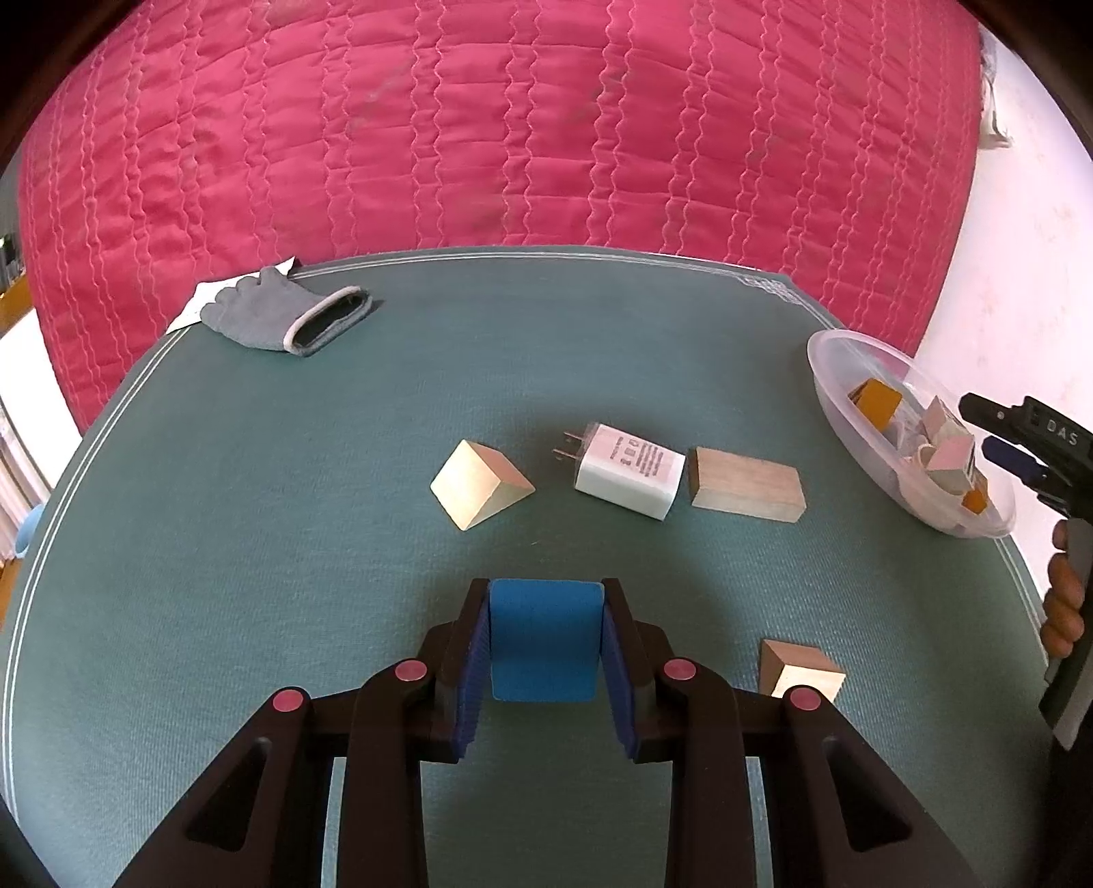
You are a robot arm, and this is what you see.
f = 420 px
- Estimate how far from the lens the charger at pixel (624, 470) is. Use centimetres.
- 17.5 centimetres
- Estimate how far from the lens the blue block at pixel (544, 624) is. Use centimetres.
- 10.7 centimetres
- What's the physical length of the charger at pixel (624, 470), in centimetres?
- 4.6 centimetres
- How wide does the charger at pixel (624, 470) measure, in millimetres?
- 31 millimetres
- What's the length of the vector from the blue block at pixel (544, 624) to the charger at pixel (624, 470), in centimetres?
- 8.6 centimetres
